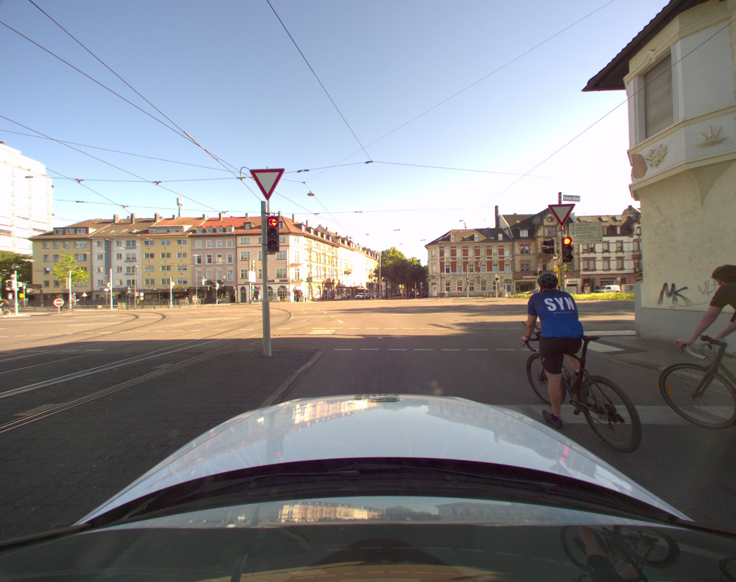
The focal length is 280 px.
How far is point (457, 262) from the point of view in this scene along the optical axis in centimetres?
5747

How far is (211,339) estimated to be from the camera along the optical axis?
873 centimetres

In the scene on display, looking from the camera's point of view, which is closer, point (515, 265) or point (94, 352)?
point (94, 352)

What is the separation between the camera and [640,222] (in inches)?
293

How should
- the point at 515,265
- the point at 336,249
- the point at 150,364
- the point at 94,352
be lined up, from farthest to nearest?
the point at 336,249 > the point at 515,265 > the point at 94,352 > the point at 150,364

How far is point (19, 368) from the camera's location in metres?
5.61

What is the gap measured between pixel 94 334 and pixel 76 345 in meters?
3.23

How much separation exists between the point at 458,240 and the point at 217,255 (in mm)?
51275

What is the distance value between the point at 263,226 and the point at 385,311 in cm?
1348

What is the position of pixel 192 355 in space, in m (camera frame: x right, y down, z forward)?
(-4.17, 1.51, 6.34)

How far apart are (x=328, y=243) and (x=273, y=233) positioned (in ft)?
216

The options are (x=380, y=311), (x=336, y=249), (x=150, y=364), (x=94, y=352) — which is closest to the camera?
(x=150, y=364)

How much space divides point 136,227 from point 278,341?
75.2 m

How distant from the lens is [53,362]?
19.4 feet

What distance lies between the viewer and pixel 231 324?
42.2ft

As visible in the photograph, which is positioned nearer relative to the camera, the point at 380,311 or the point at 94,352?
the point at 94,352

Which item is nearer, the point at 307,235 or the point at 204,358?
the point at 204,358

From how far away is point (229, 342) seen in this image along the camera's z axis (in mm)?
8057

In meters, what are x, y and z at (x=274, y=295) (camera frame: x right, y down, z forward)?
(-20.60, 1.39, 57.65)

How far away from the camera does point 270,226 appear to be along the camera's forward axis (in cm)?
632

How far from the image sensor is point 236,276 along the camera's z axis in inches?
2292

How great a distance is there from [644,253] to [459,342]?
215 inches

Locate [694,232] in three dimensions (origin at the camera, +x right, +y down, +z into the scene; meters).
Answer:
(7.33, -1.29, 6.28)
